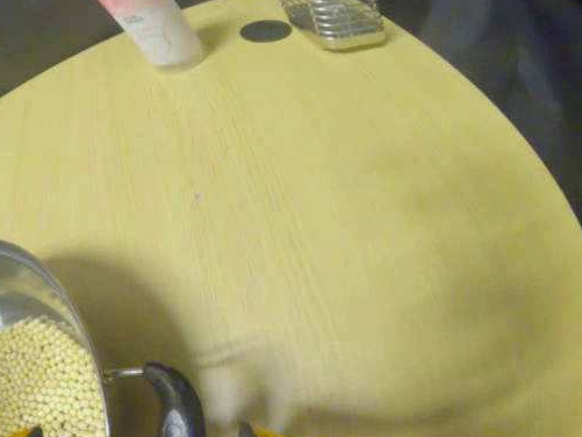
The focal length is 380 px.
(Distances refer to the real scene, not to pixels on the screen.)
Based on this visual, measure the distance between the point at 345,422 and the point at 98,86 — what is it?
0.43 meters

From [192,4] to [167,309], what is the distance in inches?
18.17

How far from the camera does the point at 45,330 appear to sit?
0.723ft

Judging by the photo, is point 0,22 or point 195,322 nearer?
point 195,322

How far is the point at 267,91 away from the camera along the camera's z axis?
318 millimetres

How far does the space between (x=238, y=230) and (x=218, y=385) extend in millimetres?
115

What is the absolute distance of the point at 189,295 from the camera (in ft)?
0.76

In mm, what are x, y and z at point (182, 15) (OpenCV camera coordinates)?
(-77, -229, 309)

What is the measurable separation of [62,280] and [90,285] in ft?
0.10

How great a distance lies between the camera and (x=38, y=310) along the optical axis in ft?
0.72

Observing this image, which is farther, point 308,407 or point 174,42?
point 174,42

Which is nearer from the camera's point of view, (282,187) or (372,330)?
(372,330)

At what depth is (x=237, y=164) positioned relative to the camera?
28.0cm

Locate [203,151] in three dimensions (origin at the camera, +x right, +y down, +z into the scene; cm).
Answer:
(-6.6, -6.1, 29.2)

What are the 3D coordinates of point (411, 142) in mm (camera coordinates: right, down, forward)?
(97, -67, 274)

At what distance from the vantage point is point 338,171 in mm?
268

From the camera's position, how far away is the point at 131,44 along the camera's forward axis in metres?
0.41

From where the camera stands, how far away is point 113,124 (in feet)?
1.08

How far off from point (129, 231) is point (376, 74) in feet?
0.88

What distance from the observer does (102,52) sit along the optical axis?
0.41 metres

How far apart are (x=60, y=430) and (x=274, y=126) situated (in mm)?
308
